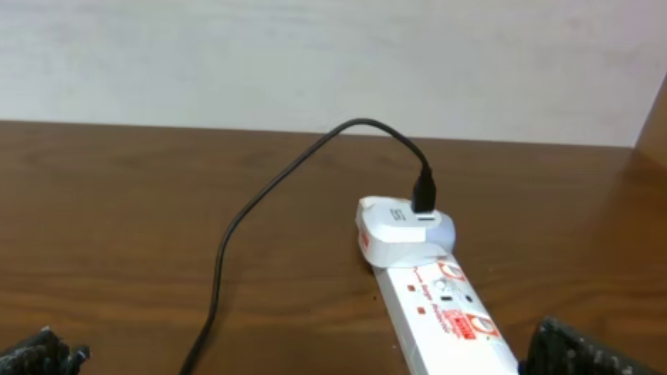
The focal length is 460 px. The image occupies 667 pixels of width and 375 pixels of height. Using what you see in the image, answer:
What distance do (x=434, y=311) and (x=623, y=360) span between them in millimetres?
253

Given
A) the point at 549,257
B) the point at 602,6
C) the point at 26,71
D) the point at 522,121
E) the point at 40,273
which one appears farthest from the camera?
the point at 522,121

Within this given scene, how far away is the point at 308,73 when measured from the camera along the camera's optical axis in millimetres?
598

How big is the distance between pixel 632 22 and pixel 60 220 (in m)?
0.709

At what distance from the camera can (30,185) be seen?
43.9 centimetres

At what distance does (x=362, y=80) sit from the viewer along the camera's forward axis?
61.3 cm

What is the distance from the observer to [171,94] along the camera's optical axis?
0.581 m

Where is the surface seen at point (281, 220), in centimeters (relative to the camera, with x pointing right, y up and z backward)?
(-5.1, -3.2, -44.2)

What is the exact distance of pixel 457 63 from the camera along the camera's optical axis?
623 mm

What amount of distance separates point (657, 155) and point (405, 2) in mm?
416

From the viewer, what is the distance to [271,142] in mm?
597

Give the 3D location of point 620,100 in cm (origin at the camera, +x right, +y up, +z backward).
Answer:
(39.5, 12.0, -68.4)

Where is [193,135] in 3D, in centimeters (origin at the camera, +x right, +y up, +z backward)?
(-18.3, 6.8, -58.7)

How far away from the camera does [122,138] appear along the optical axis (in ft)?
1.819

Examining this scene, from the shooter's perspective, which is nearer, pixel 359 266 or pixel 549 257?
pixel 359 266

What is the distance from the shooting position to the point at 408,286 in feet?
1.127

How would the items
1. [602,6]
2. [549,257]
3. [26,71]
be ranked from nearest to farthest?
[549,257]
[26,71]
[602,6]

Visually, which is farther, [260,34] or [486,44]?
[486,44]

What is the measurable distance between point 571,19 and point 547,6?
0.128ft

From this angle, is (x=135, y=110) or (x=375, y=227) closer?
(x=375, y=227)

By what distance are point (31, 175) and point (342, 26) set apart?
15.58 inches

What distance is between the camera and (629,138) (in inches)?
28.25

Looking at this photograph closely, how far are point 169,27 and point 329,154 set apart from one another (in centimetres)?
24.8
